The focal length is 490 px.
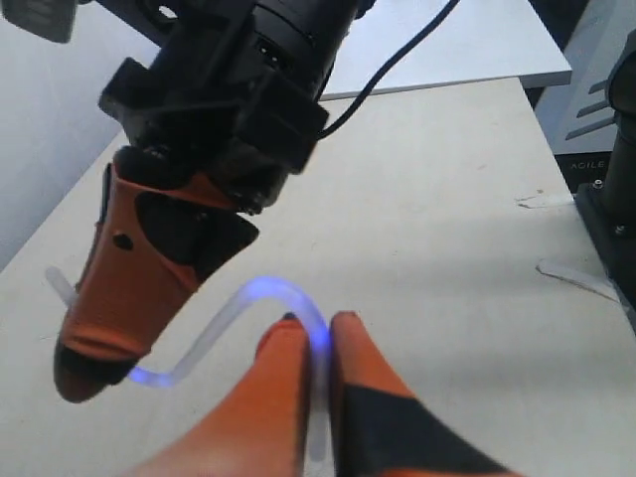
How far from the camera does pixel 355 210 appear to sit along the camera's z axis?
0.622 m

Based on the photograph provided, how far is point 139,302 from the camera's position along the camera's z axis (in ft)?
0.712

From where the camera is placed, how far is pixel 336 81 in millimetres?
918

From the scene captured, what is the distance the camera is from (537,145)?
2.133 feet

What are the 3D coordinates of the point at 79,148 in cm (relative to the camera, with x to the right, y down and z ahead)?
(-42.0, -12.2, 87.9)

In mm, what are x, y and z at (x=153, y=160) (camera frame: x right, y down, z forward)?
(-67, -23, 201)

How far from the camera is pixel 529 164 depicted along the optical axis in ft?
2.047

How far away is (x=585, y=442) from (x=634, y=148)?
0.257m

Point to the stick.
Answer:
(260, 288)

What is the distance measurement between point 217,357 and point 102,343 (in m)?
0.284

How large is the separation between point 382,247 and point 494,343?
0.167 m

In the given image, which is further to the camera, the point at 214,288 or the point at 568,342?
the point at 214,288

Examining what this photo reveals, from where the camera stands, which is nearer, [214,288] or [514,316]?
[514,316]

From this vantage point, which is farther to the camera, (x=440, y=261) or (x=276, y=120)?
(x=440, y=261)

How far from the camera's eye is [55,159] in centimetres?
82.6

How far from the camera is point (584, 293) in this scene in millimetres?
458

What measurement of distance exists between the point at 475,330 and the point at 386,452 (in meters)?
0.417

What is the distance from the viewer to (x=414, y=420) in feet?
0.237
